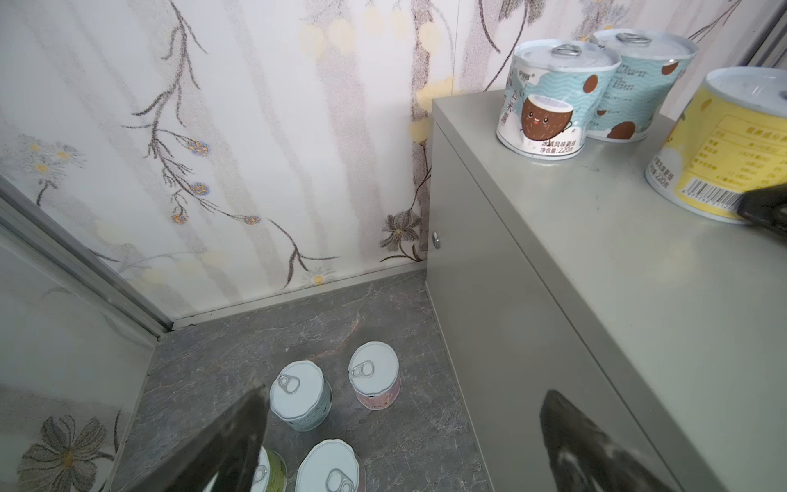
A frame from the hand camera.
### 11cm forward along the gripper axis — would that still leave it short of the blue-label can seen at [657, 55]? (Y/N)
Y

### if the hand moves 20cm straight ahead, does it still fall short of the yellow can seen at [722, 154]
(Y/N)
N

### how much do i slide the jaws over and up or down so they're lined up on the yellow can seen at [722, 154]
19.6cm to the right; 5.8cm up

### From the camera's perspective on the wrist, up or down to point at the blue-label can seen at [657, 55]?
up

### What's the depth to the pink can seen at [375, 380]?
approx. 39.5cm

